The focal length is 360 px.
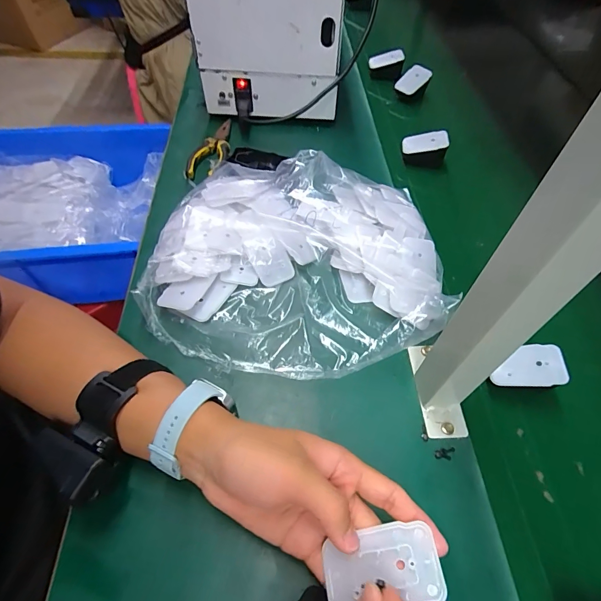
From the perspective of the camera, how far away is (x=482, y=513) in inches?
11.28

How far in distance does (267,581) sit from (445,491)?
0.16 m

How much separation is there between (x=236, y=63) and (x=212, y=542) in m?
0.62

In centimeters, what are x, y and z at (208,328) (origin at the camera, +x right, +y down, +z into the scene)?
(-9.4, 3.1, 38.1)

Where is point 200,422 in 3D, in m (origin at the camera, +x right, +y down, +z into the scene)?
(-0.069, 0.087, 0.249)

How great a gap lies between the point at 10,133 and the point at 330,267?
827 mm

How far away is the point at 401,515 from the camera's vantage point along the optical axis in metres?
0.22

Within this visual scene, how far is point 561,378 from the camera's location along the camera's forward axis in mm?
328

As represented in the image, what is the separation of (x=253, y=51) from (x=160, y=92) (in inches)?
35.72

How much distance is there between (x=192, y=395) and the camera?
0.27 m

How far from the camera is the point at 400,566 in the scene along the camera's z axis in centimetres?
20.1

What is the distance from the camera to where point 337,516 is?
19.6cm

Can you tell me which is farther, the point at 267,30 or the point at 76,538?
the point at 267,30

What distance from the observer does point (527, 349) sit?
0.35 meters

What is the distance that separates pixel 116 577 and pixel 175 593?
0.152ft

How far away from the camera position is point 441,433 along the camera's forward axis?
32.1 centimetres

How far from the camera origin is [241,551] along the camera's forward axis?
0.27 meters

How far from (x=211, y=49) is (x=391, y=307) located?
1.537 ft

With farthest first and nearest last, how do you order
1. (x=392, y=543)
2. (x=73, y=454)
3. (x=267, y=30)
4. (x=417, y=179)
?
1. (x=417, y=179)
2. (x=267, y=30)
3. (x=73, y=454)
4. (x=392, y=543)

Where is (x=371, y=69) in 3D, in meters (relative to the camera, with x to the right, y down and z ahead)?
(0.149, -0.469, 0.781)

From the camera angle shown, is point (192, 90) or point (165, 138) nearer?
point (192, 90)

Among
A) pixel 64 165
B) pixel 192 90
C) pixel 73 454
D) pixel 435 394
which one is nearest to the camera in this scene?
pixel 73 454

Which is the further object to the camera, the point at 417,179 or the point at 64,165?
the point at 64,165
